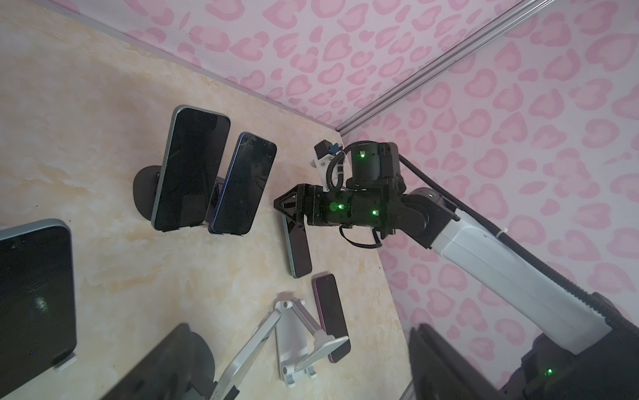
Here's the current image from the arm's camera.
Prompt: which of the folding white stand near <297, 336> and pixel <221, 351> does the camera see from farther away
1. pixel <221, 351> 2. the folding white stand near <297, 336>
Response: 2.

Prompt: Camera-to-pixel <58, 147> range?
1. 27.6 centimetres 2. 51.9 centimetres 3. 97.4 centimetres 4. 182.8 centimetres
Response: 1.

Prompt: Distance from camera to pixel <362, 357>: does it exceed 28 centimetres?
1. Yes 2. No
Response: 1.

Prompt: Say which is more distant from the camera: the purple phone near <332, 311> or pixel <91, 210>.
1. pixel <91, 210> 2. the purple phone near <332, 311>
Response: 2.

